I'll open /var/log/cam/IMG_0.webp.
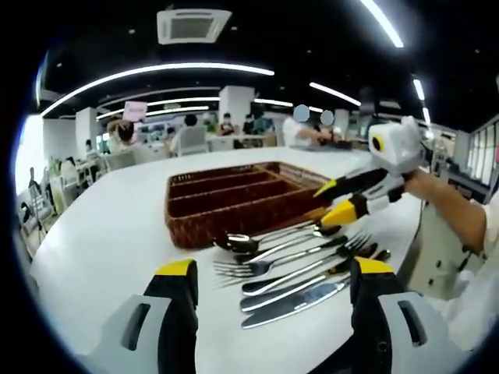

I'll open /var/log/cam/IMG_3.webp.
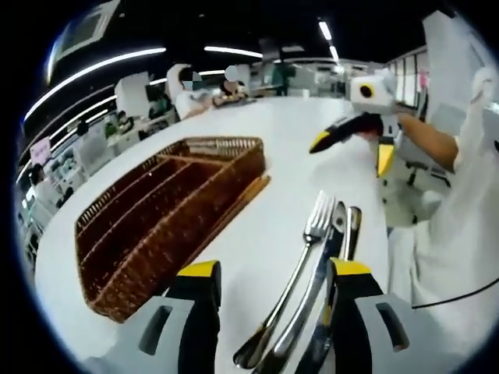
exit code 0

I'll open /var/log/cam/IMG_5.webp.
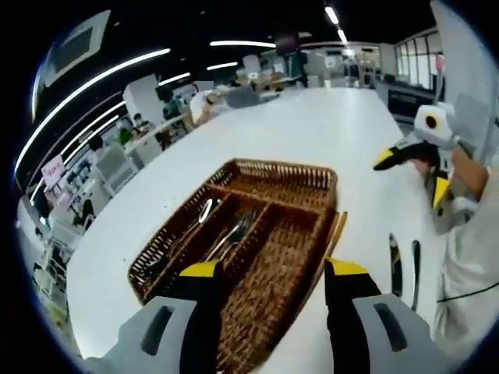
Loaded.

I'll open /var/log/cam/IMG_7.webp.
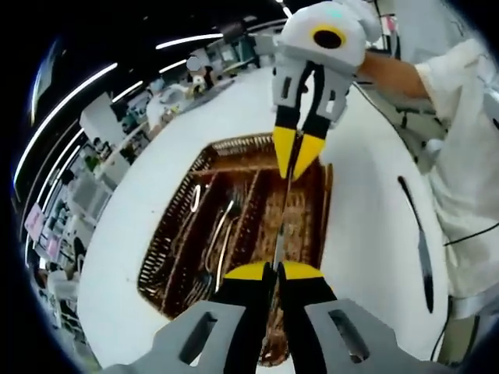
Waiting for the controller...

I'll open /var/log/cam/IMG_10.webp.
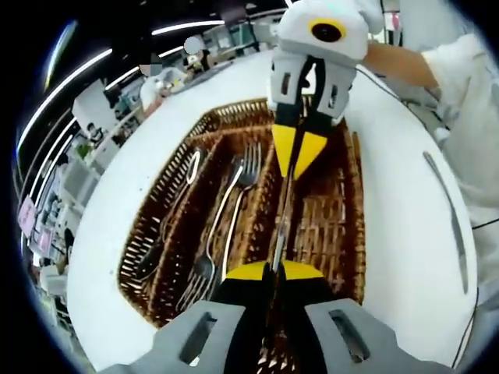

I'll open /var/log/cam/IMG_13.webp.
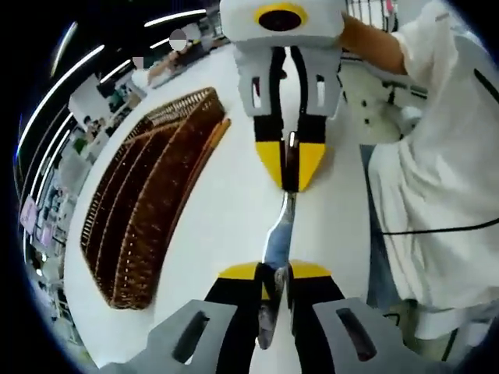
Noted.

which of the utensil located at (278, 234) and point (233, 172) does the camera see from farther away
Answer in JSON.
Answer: {"answer": "point (233, 172)"}
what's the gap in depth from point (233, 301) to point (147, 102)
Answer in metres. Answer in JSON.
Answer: {"answer_m": 0.587}
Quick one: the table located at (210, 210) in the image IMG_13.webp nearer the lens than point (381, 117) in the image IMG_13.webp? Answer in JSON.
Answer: {"answer": true}
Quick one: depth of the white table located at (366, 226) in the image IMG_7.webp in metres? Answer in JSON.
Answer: {"answer_m": 0.195}
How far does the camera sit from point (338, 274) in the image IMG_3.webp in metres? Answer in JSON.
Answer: {"answer_m": 0.083}
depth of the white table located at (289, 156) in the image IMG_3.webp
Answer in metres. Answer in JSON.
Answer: {"answer_m": 0.337}
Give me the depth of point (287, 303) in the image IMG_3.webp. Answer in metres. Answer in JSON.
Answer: {"answer_m": 0.117}
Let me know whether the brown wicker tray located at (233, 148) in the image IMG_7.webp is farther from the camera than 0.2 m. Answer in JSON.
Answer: {"answer": true}
